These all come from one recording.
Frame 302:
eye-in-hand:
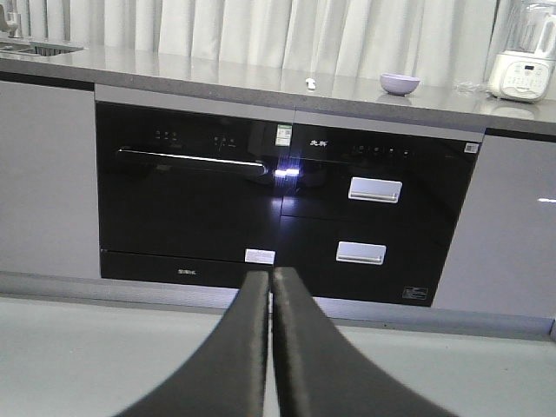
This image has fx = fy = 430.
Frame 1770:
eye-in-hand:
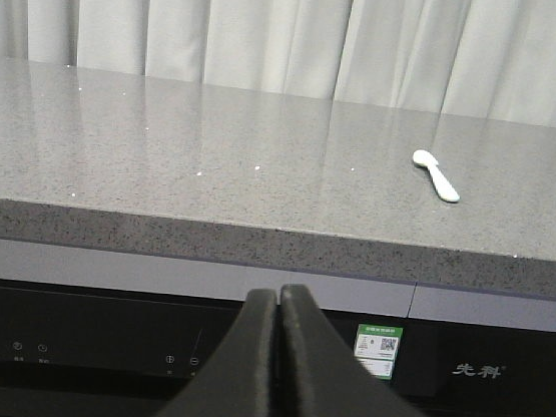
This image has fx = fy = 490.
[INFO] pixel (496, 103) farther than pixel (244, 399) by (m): 0.98
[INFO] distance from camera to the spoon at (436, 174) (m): 0.61
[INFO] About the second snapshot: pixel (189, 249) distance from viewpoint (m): 0.45
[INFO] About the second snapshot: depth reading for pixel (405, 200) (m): 0.54
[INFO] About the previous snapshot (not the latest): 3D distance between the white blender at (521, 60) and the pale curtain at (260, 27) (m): 0.99
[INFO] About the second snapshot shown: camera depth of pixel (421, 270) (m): 0.46
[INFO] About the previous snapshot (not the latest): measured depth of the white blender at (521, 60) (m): 1.60
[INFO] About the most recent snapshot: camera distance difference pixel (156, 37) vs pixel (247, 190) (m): 0.47
